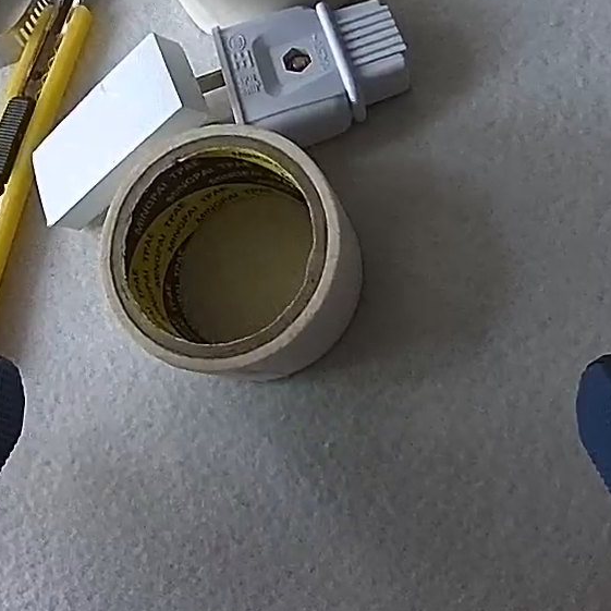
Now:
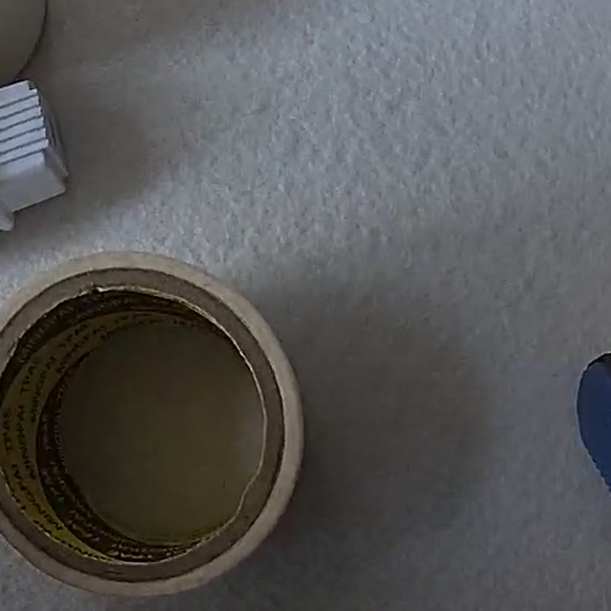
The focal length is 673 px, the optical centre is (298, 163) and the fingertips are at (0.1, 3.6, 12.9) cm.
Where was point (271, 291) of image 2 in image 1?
[578, 164]
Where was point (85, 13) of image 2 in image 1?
out of view
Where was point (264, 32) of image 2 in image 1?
out of view
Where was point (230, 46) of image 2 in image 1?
out of view
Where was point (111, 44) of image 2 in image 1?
out of view
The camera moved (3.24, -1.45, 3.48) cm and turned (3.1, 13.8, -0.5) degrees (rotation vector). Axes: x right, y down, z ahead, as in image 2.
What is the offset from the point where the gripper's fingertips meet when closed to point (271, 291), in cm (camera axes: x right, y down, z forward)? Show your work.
In image 1: (578, 164)
Lens distortion: too large to triangulate
Depth by eye ≈ 11.8 cm
Right of the camera = (x − centre x) × depth / focal length = (271 − 298) × 11.8 / 673 = -0.5 cm
Down from the camera = (y − centre y) × depth / focal length = (291 − 163) × 11.8 / 673 = 2.2 cm
Offset = (right, down, depth) − fingertips = (-0.5, 2.2, 11.8) − (0.1, 3.6, 12.9) = (-0.6, -1.4, -1.1) cm
Between the fingers? maybe
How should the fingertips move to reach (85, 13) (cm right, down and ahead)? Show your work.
In image 1: out of view, so can't triangulate
Depth by eye ≈ 14.2 cm
Right of the camera ≈ -4.7 cm
Down from the camera ≈ -3.3 cm
Offset = (right, down, depth) − fingertips = (-4.7, -3.3, 14.2) − (0.1, 3.6, 12.9) = (-4.8, -6.9, 1.3) cm
Between the fingers? no
